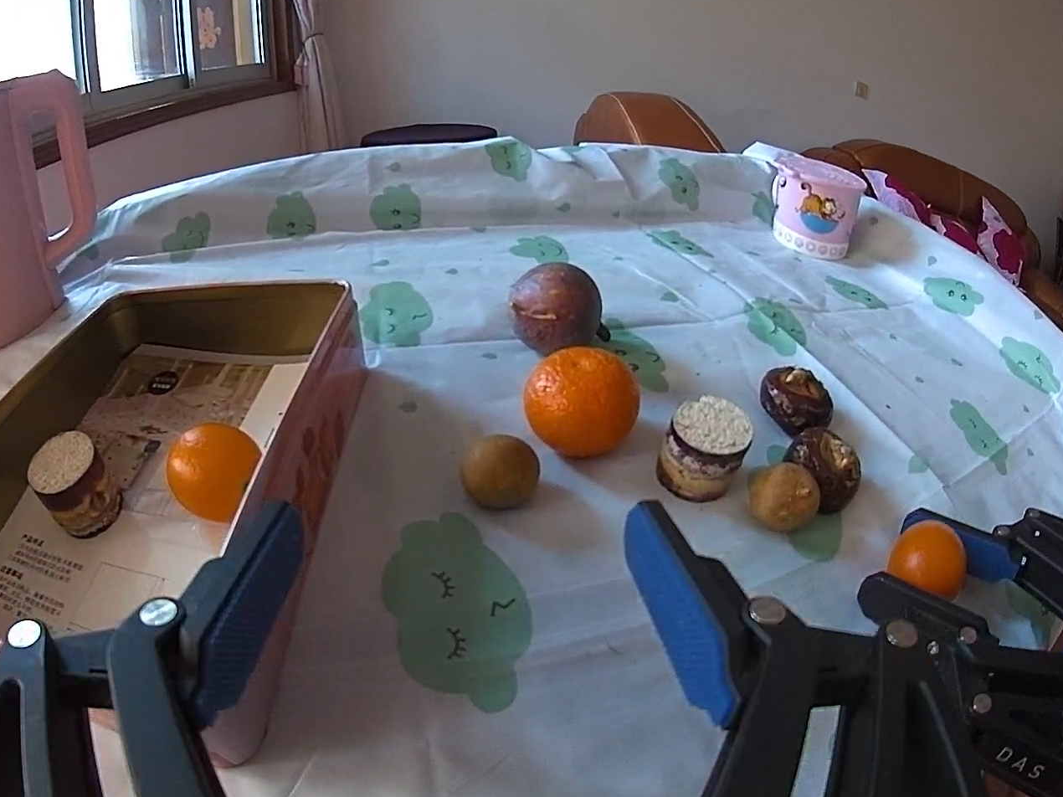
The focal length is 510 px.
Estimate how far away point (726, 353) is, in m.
0.26
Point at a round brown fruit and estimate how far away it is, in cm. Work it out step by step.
Location: (552, 301)
Edge pixels: (512, 318), (600, 295)
Size in pixels = √((600 − 512)² + (318 − 295)²) = 91 px
Physical size ≈ 4.5 cm
Distance from the camera = focal length × physical size / size in pixels = 510 × 4.5 / 91 = 25.2 cm
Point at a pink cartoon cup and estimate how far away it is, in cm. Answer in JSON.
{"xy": [818, 195], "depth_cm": 37.0}
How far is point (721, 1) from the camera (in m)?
1.76
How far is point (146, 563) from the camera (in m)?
0.15
